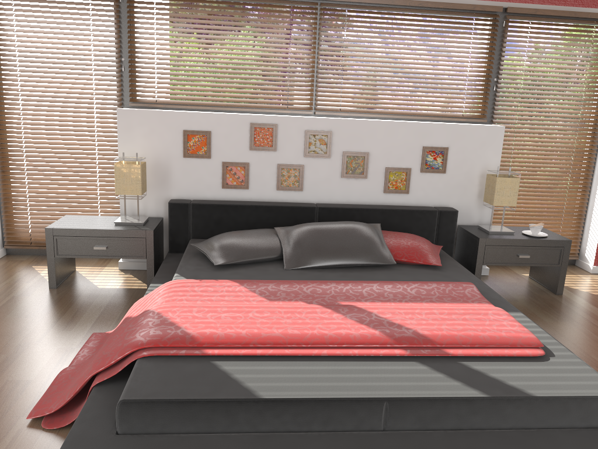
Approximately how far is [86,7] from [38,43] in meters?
0.44

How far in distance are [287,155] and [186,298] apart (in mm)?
1655

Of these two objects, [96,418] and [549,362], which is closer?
[96,418]

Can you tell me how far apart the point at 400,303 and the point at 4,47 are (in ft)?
11.2

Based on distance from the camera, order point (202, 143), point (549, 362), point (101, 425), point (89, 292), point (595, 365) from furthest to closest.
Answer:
point (202, 143), point (89, 292), point (595, 365), point (549, 362), point (101, 425)

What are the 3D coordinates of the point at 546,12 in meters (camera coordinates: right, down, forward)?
(1.94, -1.66, 4.06)

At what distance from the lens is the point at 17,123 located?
3923mm

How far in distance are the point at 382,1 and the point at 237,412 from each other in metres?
3.29

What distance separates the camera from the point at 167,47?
12.9 feet

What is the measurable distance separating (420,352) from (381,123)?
7.14 ft

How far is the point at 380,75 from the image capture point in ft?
13.4

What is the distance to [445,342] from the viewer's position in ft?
7.19

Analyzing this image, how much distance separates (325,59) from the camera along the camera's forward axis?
157 inches

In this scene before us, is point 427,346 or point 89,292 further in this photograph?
point 89,292

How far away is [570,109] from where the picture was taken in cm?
426

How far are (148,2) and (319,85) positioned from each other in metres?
1.41

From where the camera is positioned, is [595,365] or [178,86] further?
[178,86]

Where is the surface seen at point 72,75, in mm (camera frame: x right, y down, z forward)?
(-1723, -1133, 3933)

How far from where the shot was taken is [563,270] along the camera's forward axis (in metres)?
3.81

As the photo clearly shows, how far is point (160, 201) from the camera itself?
3.88m

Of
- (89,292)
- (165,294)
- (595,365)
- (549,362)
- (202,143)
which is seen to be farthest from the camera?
(202,143)

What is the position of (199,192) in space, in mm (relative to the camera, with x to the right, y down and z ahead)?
(-747, -243, 3886)

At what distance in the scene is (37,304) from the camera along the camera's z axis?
10.6 feet
